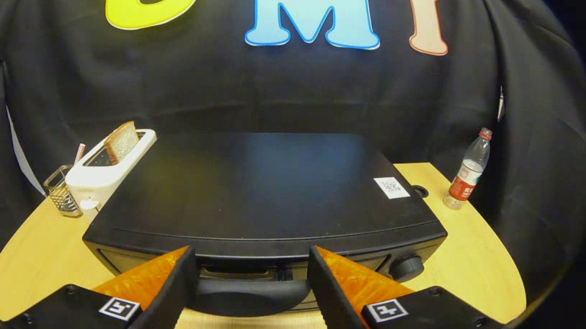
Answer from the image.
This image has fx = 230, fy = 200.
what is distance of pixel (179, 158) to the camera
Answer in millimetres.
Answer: 252
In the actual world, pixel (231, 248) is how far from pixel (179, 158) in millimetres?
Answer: 158
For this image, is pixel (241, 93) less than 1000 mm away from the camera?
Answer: yes
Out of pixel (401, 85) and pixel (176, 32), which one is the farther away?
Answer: pixel (401, 85)
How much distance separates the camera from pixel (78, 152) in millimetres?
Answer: 320
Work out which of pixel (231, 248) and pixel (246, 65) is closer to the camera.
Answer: pixel (231, 248)
